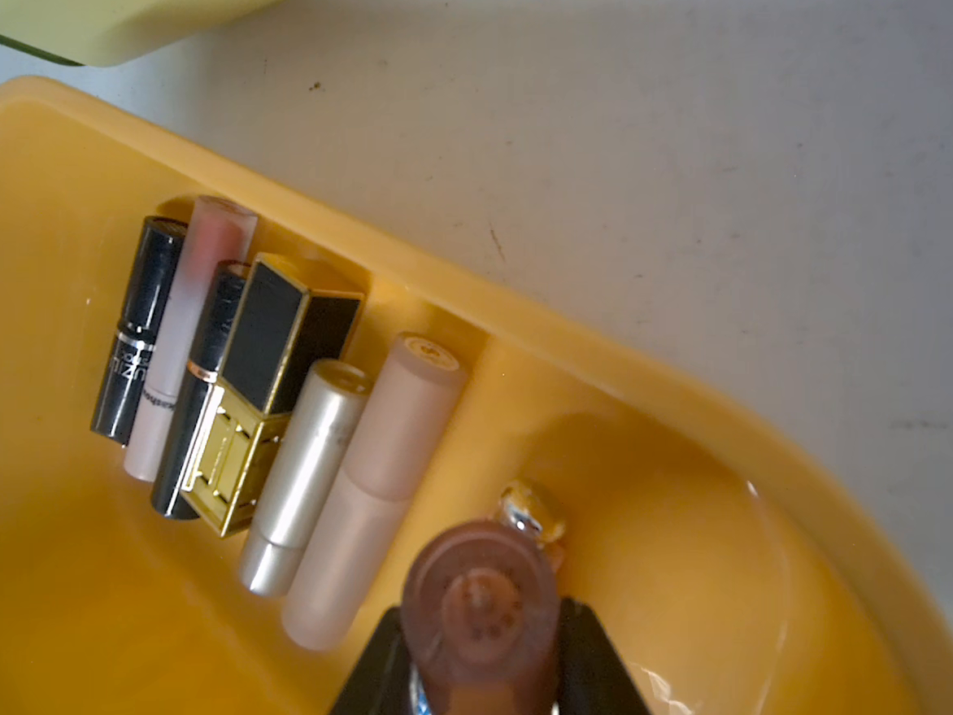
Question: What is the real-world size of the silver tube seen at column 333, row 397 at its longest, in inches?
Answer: The overall length of the silver tube seen at column 333, row 397 works out to 2.7 in.

